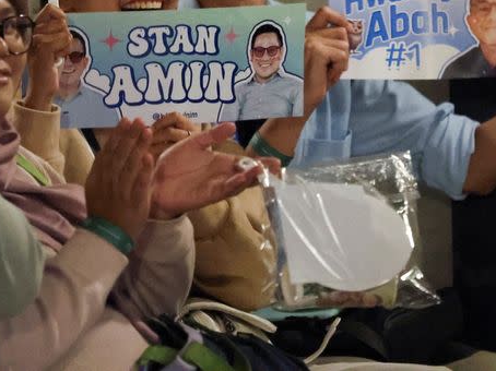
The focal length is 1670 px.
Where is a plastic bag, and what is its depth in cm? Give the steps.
Location: (329, 262)
Opposite edges: (333, 164), (357, 306)
Apparent size = sqrt((357 - 333)^2 + (306 - 164)^2) = 144 px
Real size ≈ 19.0 cm
Depth = focal length * real size / apparent size = 1670 * 19.0 / 144 = 220.3 cm
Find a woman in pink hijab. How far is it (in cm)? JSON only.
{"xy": [116, 189], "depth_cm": 196.7}
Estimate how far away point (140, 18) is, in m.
2.13
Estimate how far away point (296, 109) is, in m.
2.21
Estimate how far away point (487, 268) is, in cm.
252.0
